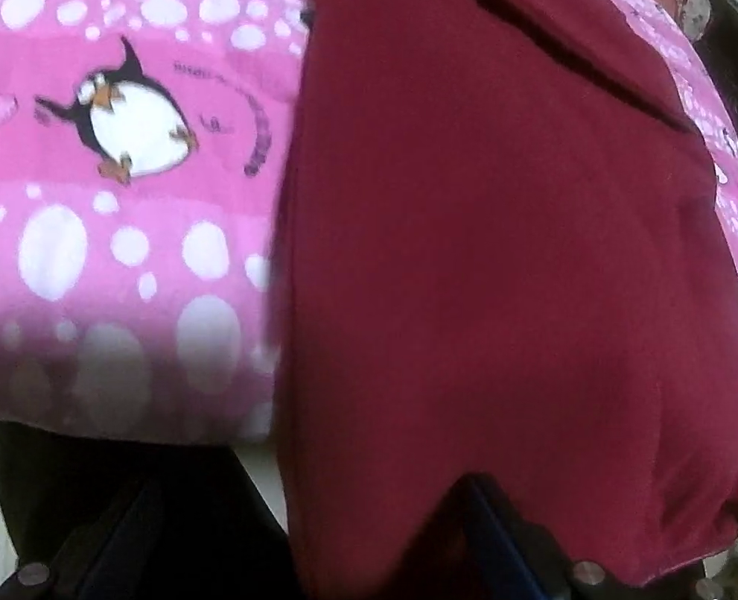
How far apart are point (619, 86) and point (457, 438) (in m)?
0.29

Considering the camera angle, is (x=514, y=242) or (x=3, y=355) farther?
(x=514, y=242)

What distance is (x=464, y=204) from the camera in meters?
0.13

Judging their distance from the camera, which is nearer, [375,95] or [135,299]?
[135,299]

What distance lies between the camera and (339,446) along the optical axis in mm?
102

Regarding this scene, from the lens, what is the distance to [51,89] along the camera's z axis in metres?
0.11

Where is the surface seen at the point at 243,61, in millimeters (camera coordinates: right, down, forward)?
(-41, -86, 143)

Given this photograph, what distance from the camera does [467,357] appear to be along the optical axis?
11.4 centimetres

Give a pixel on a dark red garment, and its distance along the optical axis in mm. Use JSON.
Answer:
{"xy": [506, 213], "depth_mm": 130}

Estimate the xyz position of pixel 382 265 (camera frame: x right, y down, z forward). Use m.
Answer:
(0.003, -0.009, 0.117)

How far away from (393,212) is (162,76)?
0.09 meters

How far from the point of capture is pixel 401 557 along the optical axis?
10.0cm

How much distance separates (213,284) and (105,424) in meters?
0.04

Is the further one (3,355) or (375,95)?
(375,95)

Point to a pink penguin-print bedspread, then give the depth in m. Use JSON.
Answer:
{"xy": [36, 139], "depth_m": 0.098}

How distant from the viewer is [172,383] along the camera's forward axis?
0.09m

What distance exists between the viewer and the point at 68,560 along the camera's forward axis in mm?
63

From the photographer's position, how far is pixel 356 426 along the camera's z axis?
10.4 centimetres

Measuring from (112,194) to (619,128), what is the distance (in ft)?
0.93
